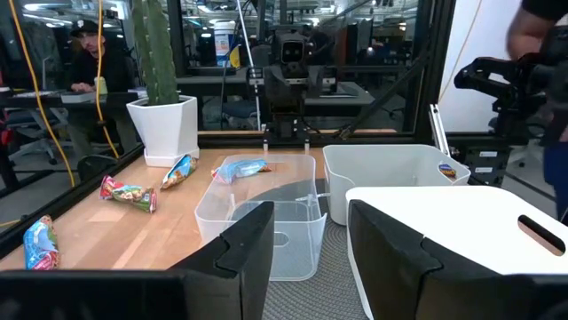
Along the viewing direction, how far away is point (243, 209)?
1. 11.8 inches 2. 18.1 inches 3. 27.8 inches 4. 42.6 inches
2.
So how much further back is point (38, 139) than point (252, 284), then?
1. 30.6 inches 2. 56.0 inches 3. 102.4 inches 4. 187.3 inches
3.
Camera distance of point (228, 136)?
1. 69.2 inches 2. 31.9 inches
2.
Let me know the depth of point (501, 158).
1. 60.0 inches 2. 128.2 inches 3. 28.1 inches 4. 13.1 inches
3.
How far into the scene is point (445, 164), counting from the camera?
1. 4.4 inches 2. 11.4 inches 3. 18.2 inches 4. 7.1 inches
3.
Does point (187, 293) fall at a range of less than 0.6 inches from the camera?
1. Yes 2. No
2.
